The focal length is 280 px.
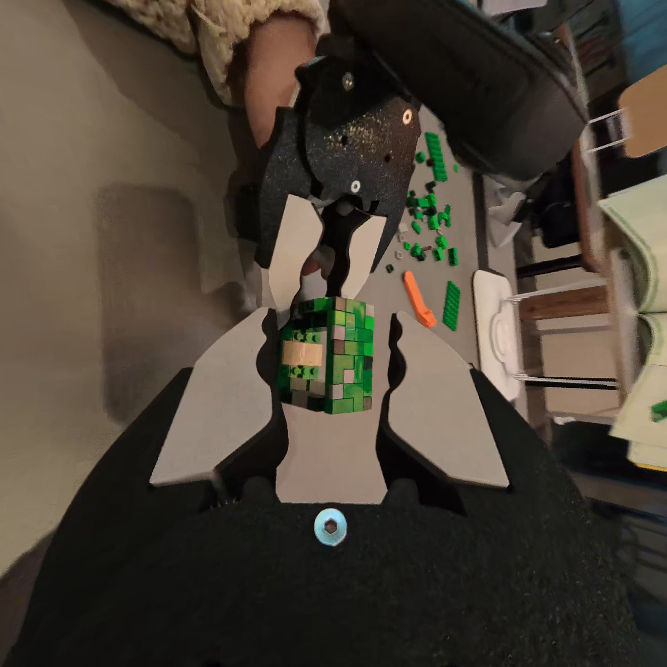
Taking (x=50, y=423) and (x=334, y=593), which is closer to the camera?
(x=334, y=593)

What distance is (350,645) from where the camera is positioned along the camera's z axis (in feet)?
0.123

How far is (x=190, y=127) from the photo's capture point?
0.594ft

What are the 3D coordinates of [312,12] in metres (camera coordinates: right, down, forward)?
(-0.011, -0.166, 0.145)

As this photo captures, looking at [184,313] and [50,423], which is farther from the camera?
[184,313]

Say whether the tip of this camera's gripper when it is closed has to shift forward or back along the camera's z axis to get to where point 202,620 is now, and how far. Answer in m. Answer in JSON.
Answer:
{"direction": "back", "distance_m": 0.104}

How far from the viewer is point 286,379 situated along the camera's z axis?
17.9 centimetres

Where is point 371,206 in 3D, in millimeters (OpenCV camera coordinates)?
(23, -79, 174)

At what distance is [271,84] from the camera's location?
14.8 centimetres

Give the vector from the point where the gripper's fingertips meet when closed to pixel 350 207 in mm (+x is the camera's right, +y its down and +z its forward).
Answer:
(11, -71, 37)

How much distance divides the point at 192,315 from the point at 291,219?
3.37 inches

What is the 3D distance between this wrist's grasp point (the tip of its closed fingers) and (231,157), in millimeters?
146

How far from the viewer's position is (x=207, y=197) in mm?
184

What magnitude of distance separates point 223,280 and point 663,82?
6.981 feet

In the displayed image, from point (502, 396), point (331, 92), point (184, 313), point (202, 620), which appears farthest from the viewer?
point (184, 313)

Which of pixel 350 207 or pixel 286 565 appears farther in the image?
pixel 350 207

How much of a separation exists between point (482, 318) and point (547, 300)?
2225 mm

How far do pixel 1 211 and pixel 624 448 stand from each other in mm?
4289

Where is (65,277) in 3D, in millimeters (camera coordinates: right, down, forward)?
(-130, -27, 136)

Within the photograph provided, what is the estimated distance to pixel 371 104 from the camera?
130mm

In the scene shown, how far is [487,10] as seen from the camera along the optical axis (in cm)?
220.8

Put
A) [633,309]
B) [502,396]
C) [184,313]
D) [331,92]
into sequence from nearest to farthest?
[502,396], [331,92], [184,313], [633,309]

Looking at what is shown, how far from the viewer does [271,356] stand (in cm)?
10.6

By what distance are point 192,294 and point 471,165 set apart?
0.159m

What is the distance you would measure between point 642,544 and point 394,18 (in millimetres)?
4114

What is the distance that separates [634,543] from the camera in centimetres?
250.3

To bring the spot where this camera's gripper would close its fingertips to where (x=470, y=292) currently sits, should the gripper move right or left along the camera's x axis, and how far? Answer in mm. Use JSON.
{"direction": "right", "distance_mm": 214}
